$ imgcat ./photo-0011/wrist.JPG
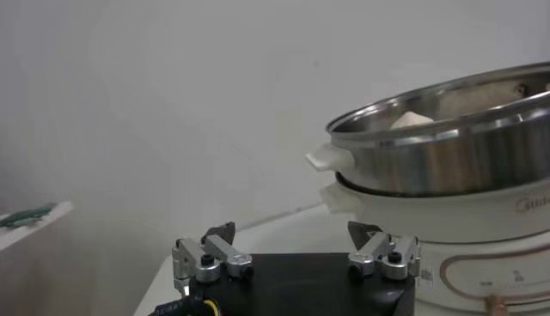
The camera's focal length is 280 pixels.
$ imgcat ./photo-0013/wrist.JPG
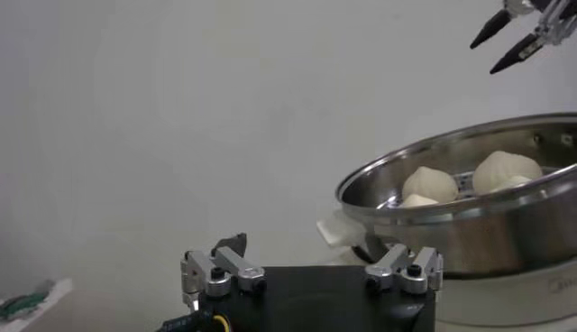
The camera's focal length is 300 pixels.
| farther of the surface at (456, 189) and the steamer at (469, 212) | surface at (456, 189) |
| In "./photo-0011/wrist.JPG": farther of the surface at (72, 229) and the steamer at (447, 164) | surface at (72, 229) |
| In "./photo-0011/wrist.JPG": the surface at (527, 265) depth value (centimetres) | 26 |
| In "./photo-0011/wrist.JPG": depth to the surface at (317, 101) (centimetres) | 65 |
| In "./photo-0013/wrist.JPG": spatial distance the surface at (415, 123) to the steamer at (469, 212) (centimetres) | 46 |
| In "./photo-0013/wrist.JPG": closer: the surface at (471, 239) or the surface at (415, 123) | surface at (471, 239) |
